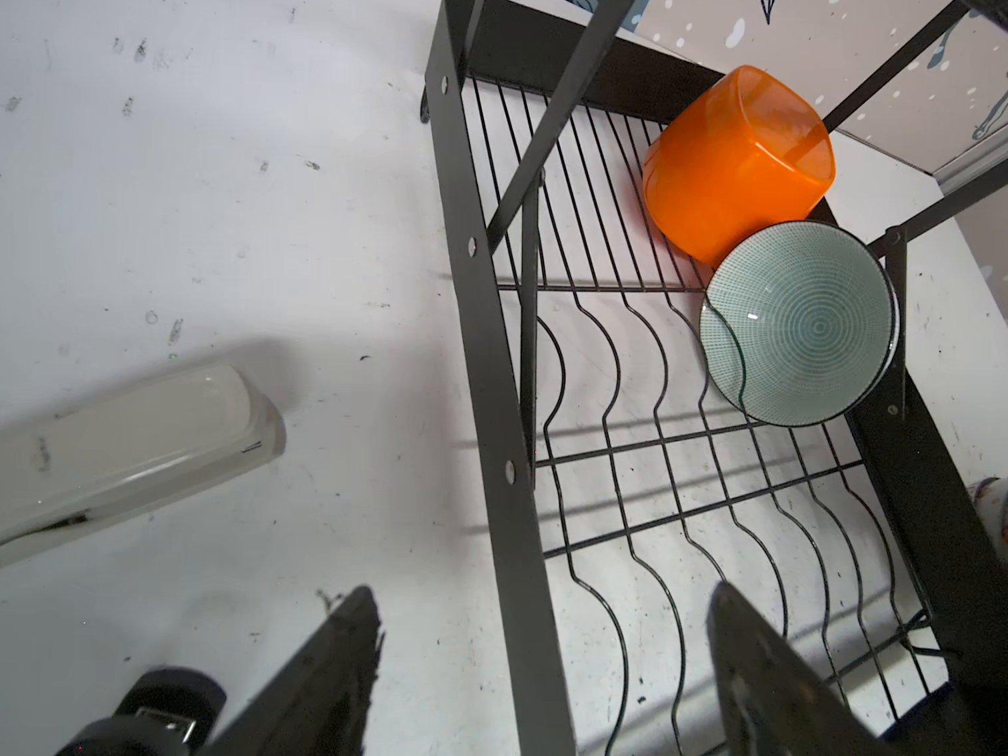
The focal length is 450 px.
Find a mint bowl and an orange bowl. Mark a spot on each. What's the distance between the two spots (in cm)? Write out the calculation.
Mint bowl: pixel (797, 323), depth ≈ 27.9 cm
Orange bowl: pixel (734, 163), depth ≈ 27.3 cm
Difference in the image plane ≈ 10.0 cm
Depth difference = 27.9 − 27.3 = 0.6 cm
Total distance = √(difference in the image plane² + depth difference²) = √(10.0² + 0.6²) = 10.0 cm
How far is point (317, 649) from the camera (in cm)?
7.4
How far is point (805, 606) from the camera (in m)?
0.27
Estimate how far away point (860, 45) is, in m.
0.53
